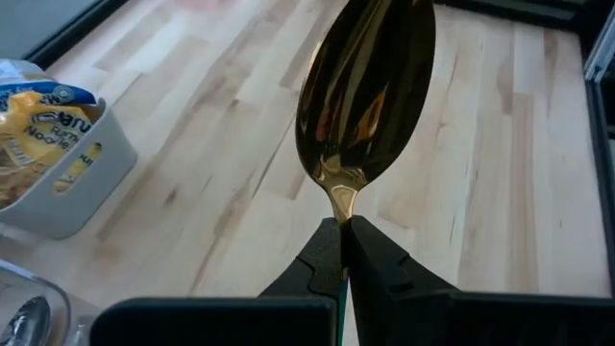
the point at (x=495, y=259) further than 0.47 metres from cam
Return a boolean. False
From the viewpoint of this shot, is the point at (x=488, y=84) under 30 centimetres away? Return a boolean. False
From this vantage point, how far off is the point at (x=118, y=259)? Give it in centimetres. 30.2 centimetres
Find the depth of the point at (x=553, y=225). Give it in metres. 0.329 metres
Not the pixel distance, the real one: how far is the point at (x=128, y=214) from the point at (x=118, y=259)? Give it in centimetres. 4.7 centimetres
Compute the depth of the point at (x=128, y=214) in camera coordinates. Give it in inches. 12.8 inches
